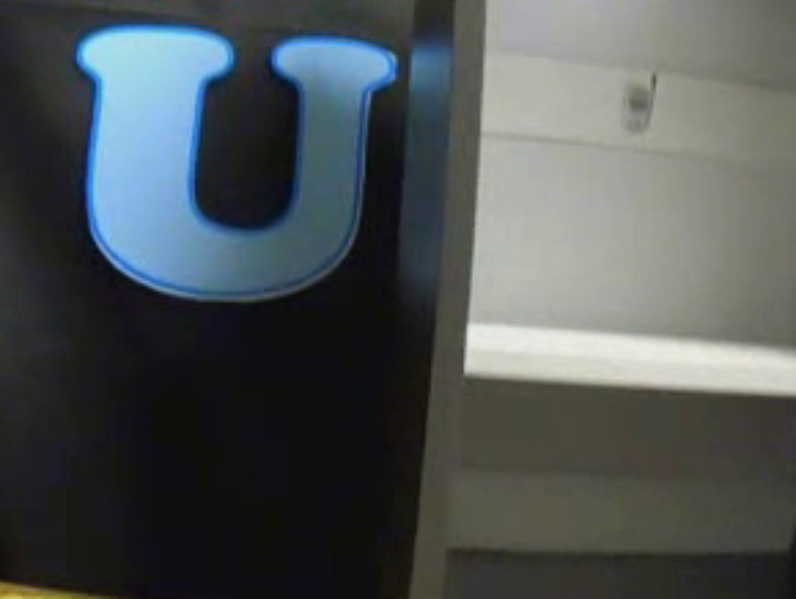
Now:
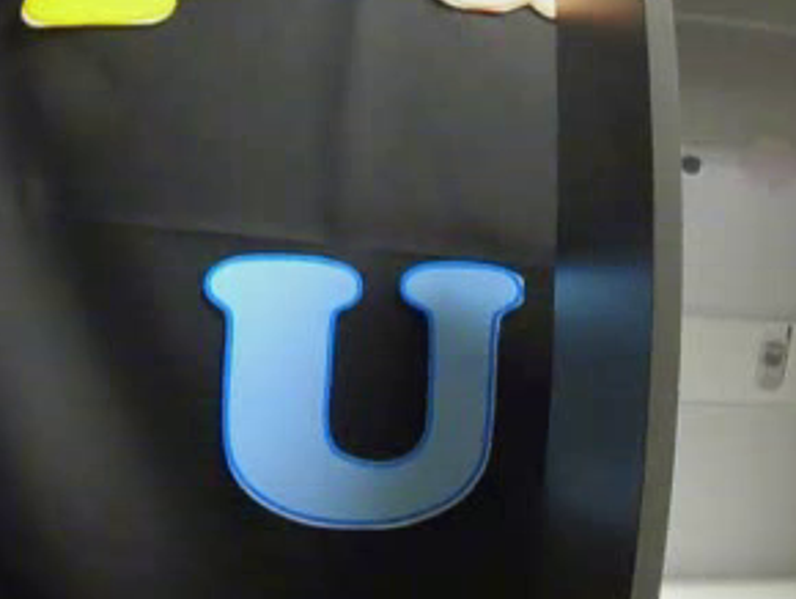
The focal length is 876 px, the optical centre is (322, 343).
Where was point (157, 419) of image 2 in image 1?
[25, 186]
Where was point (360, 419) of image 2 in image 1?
[226, 186]
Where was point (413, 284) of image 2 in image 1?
[284, 57]
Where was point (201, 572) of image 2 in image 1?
[61, 345]
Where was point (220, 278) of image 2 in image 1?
[95, 48]
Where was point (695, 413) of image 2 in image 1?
[555, 156]
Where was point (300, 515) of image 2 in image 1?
[163, 284]
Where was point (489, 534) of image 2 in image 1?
[354, 311]
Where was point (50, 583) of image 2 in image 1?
out of view
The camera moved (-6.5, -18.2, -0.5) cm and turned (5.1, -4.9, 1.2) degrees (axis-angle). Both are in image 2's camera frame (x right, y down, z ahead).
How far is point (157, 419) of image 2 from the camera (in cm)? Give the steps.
In image 1: (25, 186)
Lens distortion: too large to triangulate
Estimated depth ~ 88.1 cm
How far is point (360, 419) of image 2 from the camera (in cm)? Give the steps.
In image 1: (226, 186)
Lens distortion: too large to triangulate
Estimated depth ~ 87.4 cm
